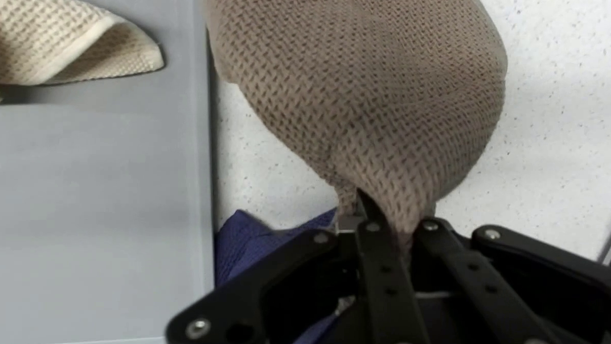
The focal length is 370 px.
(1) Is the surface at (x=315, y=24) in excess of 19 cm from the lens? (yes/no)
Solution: No.
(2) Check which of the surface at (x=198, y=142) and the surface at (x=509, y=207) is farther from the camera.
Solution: The surface at (x=509, y=207).
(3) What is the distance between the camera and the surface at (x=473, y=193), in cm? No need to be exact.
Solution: 35 cm.
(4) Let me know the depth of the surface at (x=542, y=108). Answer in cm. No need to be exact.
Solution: 32 cm.
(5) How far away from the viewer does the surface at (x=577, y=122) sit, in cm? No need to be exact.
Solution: 33 cm.
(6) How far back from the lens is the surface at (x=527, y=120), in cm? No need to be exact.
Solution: 32 cm.
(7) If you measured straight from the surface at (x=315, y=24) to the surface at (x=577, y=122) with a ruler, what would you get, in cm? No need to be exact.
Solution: 30 cm.
